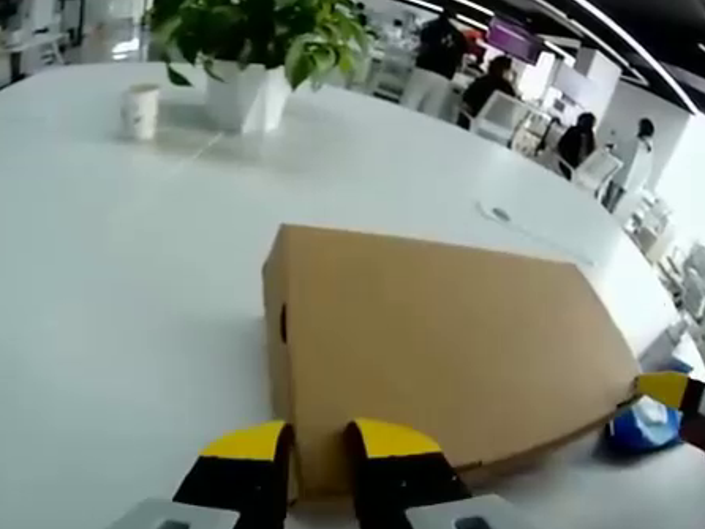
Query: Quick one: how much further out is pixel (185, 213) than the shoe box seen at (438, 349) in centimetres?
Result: About 16.7 cm.
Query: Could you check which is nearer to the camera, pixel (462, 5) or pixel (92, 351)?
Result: Pixel (92, 351).
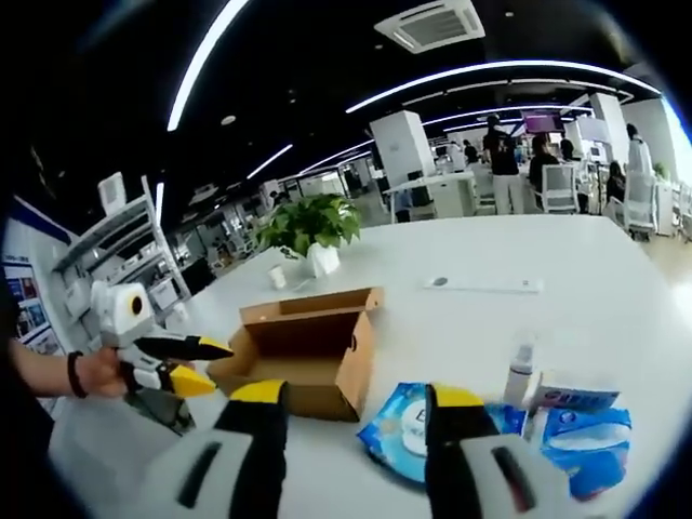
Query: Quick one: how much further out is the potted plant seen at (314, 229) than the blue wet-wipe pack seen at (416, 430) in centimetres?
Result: About 53.2 cm.
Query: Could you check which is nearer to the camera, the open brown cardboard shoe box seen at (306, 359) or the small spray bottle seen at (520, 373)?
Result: The small spray bottle.
